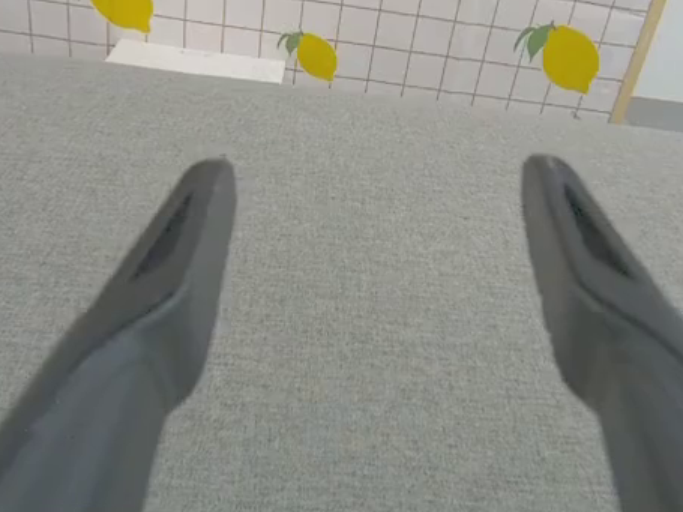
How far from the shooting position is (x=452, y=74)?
97.1cm

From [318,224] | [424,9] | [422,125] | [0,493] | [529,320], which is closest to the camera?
[0,493]

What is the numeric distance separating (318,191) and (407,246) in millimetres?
54

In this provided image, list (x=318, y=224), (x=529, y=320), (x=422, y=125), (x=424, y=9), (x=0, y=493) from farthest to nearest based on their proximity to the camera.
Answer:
(x=424, y=9), (x=422, y=125), (x=318, y=224), (x=529, y=320), (x=0, y=493)

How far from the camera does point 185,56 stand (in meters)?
0.930

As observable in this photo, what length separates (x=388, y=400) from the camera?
260mm

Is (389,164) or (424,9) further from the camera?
(424,9)

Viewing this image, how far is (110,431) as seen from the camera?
7.4cm

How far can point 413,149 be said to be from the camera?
39.6 centimetres

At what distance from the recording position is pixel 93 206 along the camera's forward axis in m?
0.321

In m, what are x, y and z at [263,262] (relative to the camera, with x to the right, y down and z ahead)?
(-0.032, 0.002, 0.305)

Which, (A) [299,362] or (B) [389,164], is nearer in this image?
(A) [299,362]

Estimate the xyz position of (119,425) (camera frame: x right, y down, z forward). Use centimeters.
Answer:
(-2.2, 1.6, 7.6)

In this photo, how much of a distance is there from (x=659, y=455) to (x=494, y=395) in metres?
0.197

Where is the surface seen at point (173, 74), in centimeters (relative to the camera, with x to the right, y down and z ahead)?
(-10.3, -11.2, 43.9)

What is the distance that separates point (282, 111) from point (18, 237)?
16.8 centimetres

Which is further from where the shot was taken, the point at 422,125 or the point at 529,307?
the point at 422,125

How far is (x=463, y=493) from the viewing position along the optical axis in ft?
0.782

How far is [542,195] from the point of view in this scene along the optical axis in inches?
4.14

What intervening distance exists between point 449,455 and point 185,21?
2.655 ft

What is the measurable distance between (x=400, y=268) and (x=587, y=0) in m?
0.737

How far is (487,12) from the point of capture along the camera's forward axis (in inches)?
35.93

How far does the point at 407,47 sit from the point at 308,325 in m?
0.736
